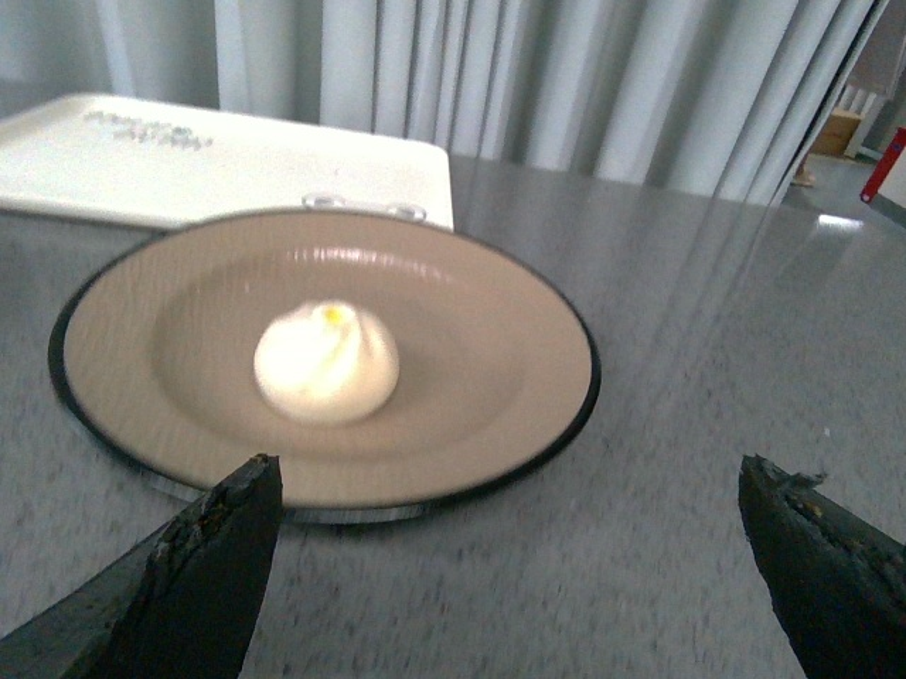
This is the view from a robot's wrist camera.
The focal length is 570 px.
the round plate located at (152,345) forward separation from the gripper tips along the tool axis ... 0.12 metres
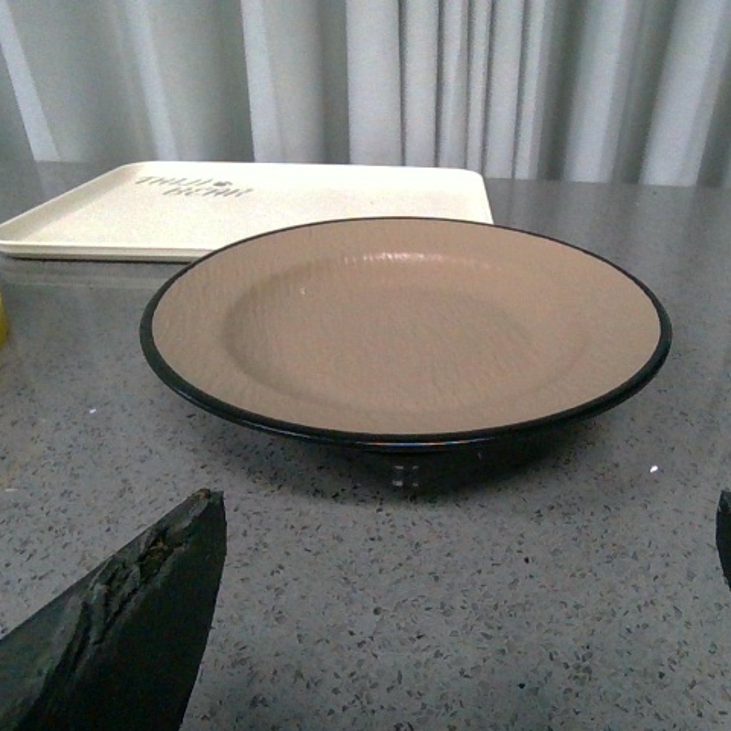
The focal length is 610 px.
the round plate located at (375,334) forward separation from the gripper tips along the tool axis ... 0.19 metres
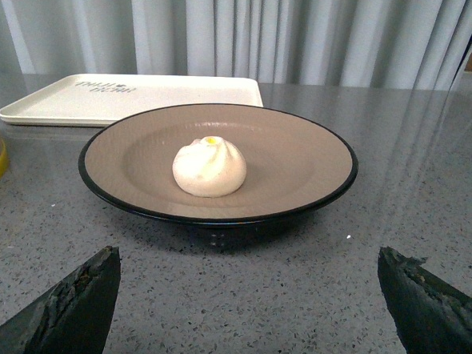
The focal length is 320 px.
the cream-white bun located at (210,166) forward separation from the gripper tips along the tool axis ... 0.13 metres
